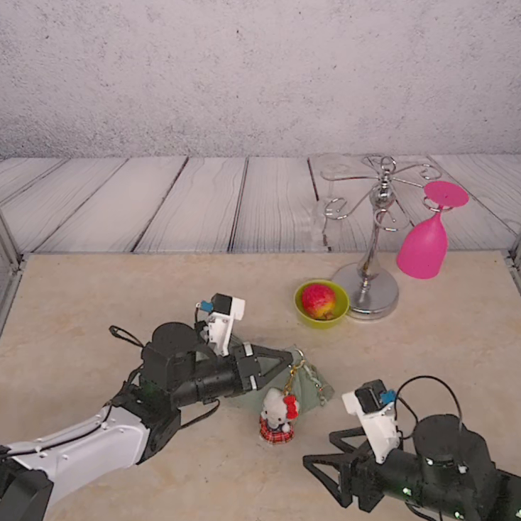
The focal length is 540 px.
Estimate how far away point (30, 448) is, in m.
0.500
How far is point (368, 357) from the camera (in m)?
1.056
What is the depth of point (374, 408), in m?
0.631
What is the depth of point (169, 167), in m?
1.095
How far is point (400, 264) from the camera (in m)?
1.026
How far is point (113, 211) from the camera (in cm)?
117.8
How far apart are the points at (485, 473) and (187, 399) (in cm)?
36.5
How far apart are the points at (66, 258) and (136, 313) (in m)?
0.254
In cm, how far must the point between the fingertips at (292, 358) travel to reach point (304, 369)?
3.2
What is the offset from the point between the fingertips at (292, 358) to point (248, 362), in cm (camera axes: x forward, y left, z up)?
-4.3, 6.5, 0.0
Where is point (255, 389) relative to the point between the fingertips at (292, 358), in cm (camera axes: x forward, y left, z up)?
-5.1, 5.6, -3.6
